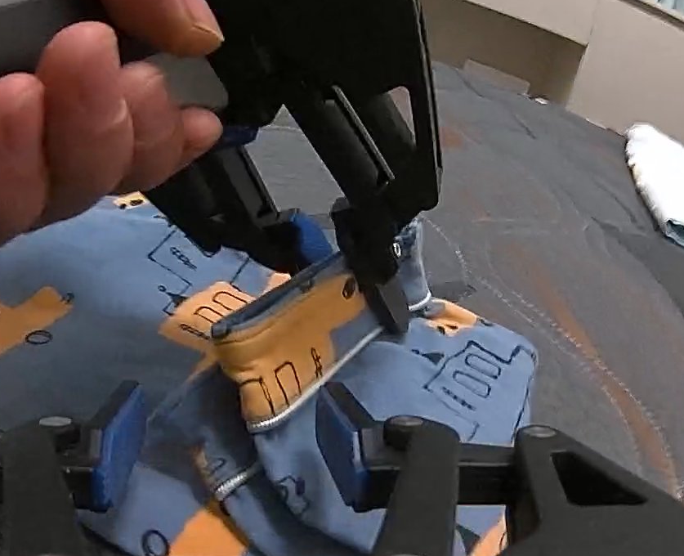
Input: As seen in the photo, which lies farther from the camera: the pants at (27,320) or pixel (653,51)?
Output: Pixel (653,51).
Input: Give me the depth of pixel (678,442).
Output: Around 12.1 in.
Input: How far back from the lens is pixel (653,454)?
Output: Around 11.5 in.
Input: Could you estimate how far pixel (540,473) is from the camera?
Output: Around 3.2 in.
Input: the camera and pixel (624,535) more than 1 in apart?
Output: Yep.
